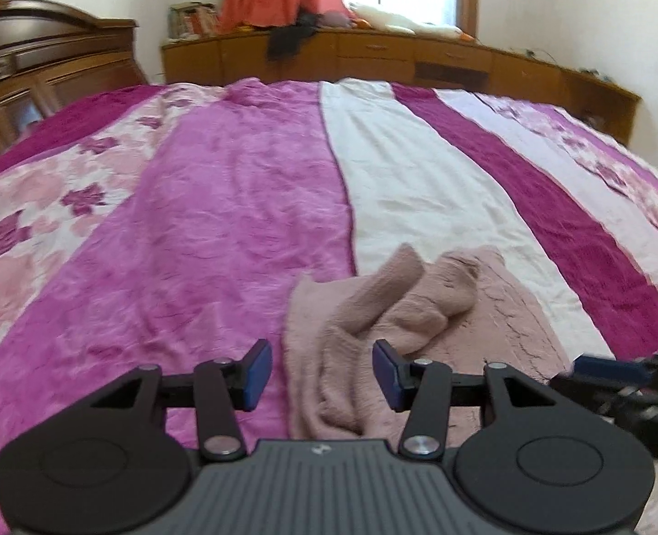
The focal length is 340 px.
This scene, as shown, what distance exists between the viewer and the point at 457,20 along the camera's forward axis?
205.9cm

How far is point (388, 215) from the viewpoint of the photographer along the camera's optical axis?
0.454 m

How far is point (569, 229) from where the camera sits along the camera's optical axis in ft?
1.469

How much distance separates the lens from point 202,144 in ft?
2.098

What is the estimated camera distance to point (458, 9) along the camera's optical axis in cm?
200.7

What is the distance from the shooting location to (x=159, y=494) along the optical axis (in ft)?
0.139

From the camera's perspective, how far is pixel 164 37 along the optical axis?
1.744 m

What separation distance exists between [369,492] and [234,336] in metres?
0.258

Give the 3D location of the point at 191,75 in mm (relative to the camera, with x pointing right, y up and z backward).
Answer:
(-903, 1266, -1855)

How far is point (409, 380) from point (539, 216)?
51.1 cm

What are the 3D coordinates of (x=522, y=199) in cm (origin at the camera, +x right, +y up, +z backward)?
(33.4, 11.5, -51.1)

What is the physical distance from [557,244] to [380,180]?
0.302 meters

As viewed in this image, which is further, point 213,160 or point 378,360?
point 213,160

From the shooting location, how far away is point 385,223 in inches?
17.31

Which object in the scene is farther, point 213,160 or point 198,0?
point 198,0

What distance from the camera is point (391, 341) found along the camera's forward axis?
222mm

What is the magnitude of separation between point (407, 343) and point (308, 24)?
2212mm

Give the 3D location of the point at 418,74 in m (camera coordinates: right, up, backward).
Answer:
(0.607, 1.288, -1.964)

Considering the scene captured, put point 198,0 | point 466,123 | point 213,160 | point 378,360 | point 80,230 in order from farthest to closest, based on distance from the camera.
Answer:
1. point 198,0
2. point 466,123
3. point 213,160
4. point 80,230
5. point 378,360

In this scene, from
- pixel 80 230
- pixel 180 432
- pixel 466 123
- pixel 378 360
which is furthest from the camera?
pixel 466 123

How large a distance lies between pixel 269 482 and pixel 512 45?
3163mm

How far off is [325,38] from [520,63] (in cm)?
138.2

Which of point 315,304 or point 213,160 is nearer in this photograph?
point 315,304
